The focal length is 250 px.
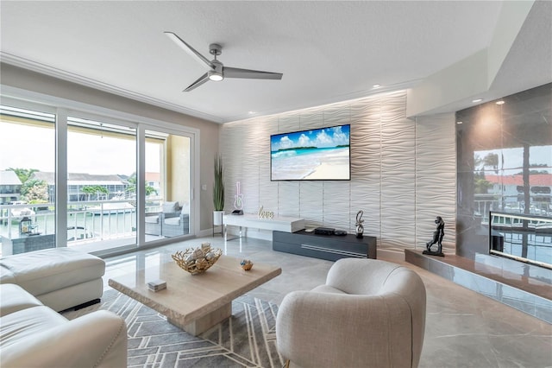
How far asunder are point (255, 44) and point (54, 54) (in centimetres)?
231

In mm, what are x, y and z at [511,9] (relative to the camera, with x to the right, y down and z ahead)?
(1715, -1263, 1794)

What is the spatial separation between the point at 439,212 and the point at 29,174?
5.65 m

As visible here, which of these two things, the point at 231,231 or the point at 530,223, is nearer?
the point at 530,223

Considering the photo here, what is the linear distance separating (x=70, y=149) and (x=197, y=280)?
3184mm

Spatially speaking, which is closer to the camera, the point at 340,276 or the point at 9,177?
the point at 340,276

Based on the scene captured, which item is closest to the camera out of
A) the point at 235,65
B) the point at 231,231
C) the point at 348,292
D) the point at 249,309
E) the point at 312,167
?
the point at 348,292

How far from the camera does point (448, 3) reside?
77.6 inches

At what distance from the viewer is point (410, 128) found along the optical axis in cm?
370

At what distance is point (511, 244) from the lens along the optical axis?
2.74 m

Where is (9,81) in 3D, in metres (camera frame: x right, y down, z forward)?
(-3.23, -1.24, 3.00)

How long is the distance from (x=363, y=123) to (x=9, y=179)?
5.01m

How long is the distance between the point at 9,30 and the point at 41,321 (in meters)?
2.80

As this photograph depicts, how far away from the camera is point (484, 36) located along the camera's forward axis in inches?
94.0

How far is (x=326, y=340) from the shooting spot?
1.17 metres

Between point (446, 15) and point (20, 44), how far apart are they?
4.16 m

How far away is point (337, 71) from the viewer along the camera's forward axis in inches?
126

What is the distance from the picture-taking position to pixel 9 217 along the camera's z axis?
314 centimetres

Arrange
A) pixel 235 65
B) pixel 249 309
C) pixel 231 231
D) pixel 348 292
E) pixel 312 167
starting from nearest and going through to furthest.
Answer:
1. pixel 348 292
2. pixel 249 309
3. pixel 235 65
4. pixel 312 167
5. pixel 231 231

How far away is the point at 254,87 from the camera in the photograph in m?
3.77

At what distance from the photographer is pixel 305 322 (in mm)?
1213

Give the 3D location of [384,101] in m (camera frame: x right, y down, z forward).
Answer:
(1.70, -1.30, 3.88)

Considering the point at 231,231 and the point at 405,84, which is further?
the point at 231,231
